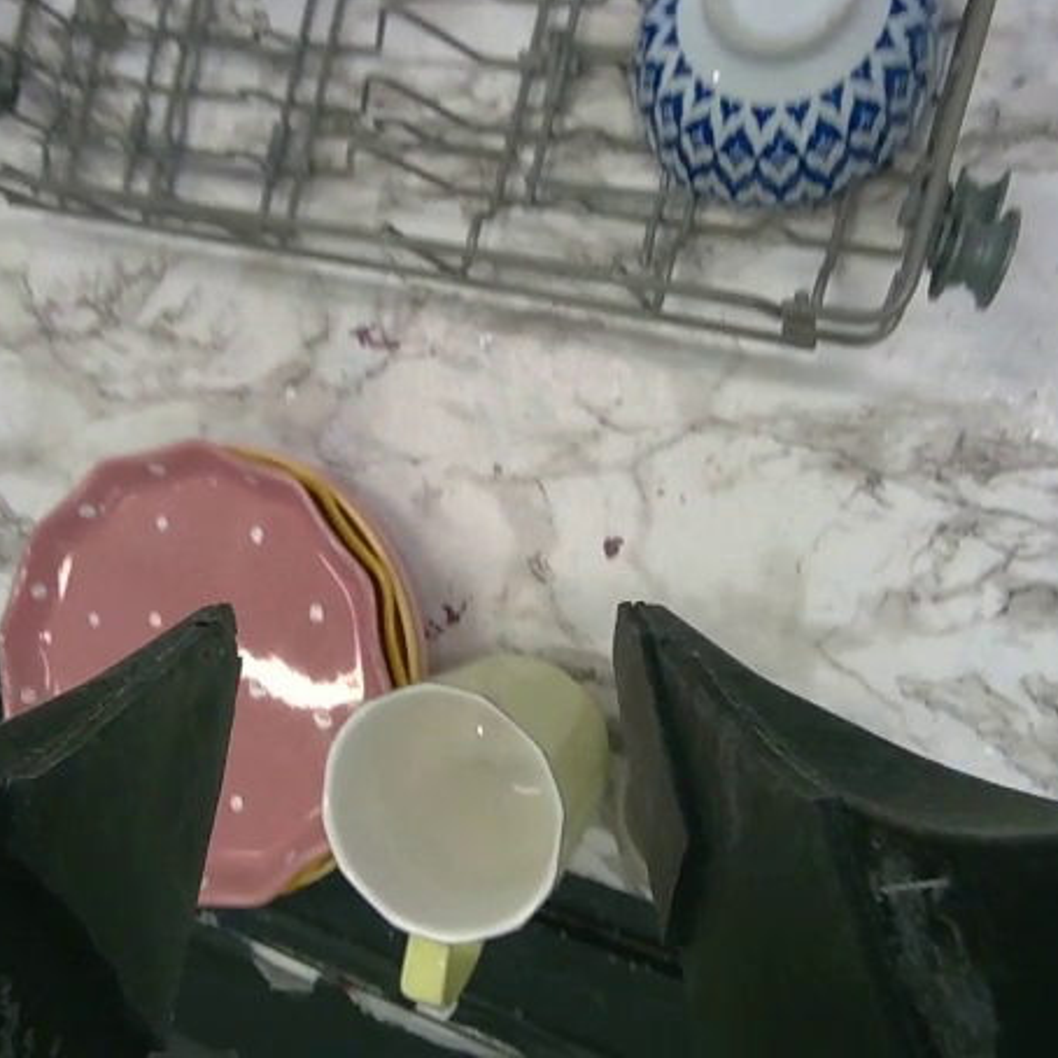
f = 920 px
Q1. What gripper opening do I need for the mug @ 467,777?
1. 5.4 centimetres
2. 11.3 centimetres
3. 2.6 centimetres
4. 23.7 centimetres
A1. 2. 11.3 centimetres

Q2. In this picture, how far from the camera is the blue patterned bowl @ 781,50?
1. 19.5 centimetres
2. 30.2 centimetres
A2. 2. 30.2 centimetres

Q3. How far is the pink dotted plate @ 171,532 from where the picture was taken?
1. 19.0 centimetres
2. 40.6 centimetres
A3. 2. 40.6 centimetres

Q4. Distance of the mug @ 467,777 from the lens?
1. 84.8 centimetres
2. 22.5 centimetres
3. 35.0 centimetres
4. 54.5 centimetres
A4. 3. 35.0 centimetres

